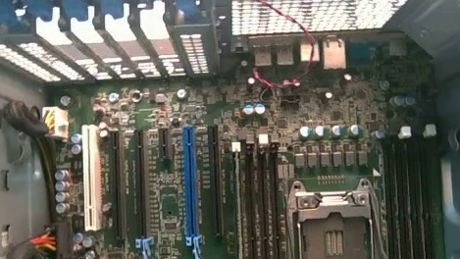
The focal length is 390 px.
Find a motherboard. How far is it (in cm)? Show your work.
Position in the image: (230, 189)
Edge pixels: (73, 235), (440, 211)
Span in the image = √((440 − 73)² + (235 − 211)²) = 368 px
Real span ≈ 30.6 cm
Depth = focal length × real span / span in the image = 390 × 30.6 / 368 = 32.4 cm
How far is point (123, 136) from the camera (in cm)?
32.8
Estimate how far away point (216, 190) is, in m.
0.32
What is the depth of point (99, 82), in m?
0.33
